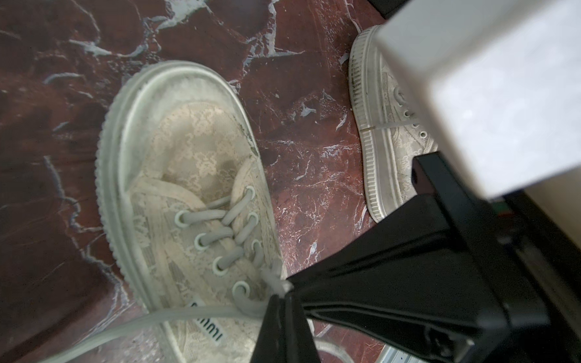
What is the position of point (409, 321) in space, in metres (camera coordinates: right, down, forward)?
(0.041, 0.046, 0.079)

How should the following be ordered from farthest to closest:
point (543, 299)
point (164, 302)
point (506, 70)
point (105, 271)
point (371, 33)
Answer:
point (371, 33), point (105, 271), point (164, 302), point (543, 299), point (506, 70)

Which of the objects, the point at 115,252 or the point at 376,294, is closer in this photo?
the point at 376,294

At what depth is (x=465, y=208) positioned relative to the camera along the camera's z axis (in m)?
0.085

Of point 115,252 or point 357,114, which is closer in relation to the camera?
point 115,252

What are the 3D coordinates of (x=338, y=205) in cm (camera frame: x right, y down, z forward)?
(5.7, 2.7, 26.8)

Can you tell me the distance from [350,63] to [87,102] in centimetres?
27.9

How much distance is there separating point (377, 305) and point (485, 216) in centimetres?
4.9

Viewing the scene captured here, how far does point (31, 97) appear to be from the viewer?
116 millimetres

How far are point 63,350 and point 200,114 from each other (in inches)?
5.63

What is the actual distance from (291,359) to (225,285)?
0.060m

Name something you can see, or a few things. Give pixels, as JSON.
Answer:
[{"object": "laces", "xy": [208, 218]}]

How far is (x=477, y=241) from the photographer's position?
7.6cm

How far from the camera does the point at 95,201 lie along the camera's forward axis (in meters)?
0.129

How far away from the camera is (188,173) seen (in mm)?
135

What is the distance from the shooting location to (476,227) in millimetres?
79

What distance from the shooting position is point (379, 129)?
10.97 inches

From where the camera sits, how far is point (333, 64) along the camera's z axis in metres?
0.286
